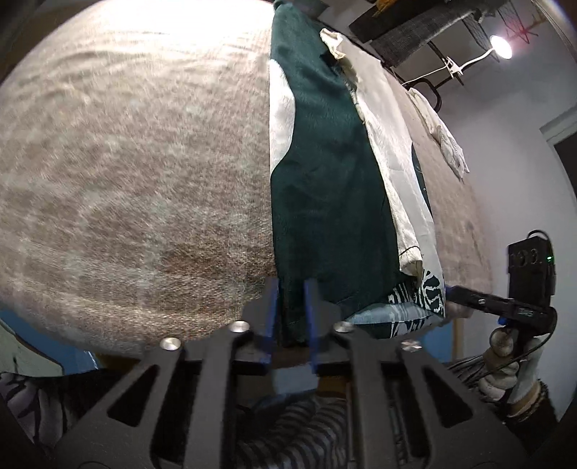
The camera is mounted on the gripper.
Which lies at a shorter distance from the camera: the surface at (356, 319) or the crumpled white cloth seen at (443, 137)? Tell me briefly.
The surface at (356, 319), I think.
6 cm — is the beige woven table cover seen at (126, 162) closer than that to the camera?
no
What is the depth value of the surface at (374, 186)? Give it in cm. Tell me briefly.
20.3 cm from the camera.
Could you check if the surface at (313, 121) is closer to the camera than 13 cm?
no
what is distance of the surface at (114, 231) to the camera
Give it in cm. Tell me briefly.
Around 9.3 cm.
Which one is more in the foreground, the surface at (133, 136) or the surface at (267, 358)? Tell me briefly.
Going with the surface at (267, 358).
Estimate depth: the surface at (243, 47). Give it in cm. Tell me briefly.
19.6 cm, roughly.
Can you estimate how far the crumpled white cloth seen at (443, 137) is from the surface at (374, 186)? Give it in cm. Tell me briefly.
Straight line: 43.6 cm.
